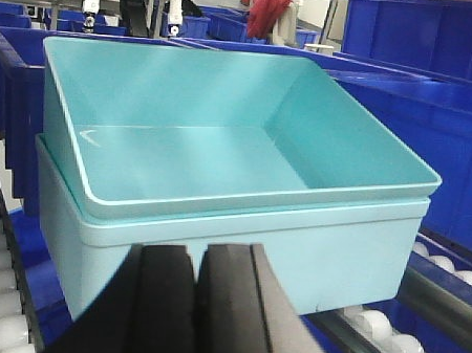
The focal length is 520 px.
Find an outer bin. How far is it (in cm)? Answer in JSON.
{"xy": [153, 132], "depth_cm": 56.7}
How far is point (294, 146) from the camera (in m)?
0.586
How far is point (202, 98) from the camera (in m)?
0.586
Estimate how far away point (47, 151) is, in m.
0.438
